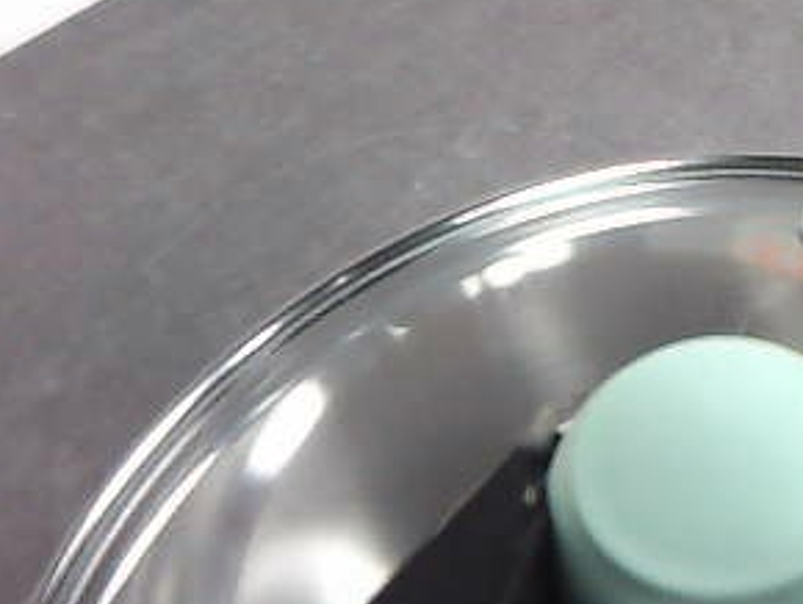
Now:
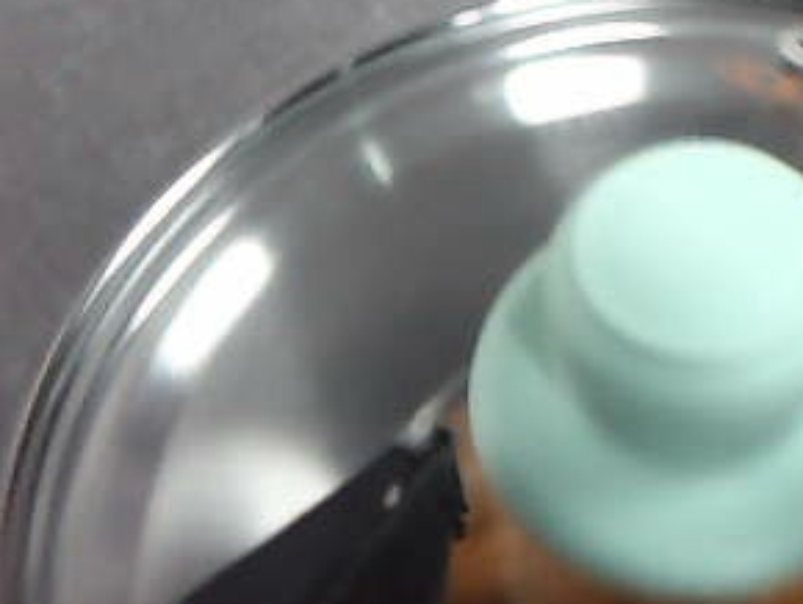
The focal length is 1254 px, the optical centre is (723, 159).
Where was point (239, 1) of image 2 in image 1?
[303, 185]
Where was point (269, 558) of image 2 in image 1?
on the gripper
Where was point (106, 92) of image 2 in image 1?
[195, 270]
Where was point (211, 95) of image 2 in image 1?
[281, 266]
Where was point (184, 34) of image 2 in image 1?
[257, 217]
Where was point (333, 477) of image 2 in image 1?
[374, 553]
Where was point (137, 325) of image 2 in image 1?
[225, 437]
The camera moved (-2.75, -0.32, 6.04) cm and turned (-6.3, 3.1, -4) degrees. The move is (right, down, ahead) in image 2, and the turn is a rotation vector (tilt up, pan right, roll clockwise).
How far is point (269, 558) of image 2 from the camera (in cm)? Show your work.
In image 1: it moves with the camera, so can't triangulate
Estimated depth ≈ 9.4 cm
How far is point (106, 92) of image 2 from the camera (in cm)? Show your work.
In image 1: (195, 270)
Lens distortion: small
Without the rotation = (195, 270) rotated by (6.3, -3.1, 4) degrees = (113, 93)
Disparity in x = 113 − 106 = 7 px, too small to triangulate
Estimated depth ≈ 36.6 cm
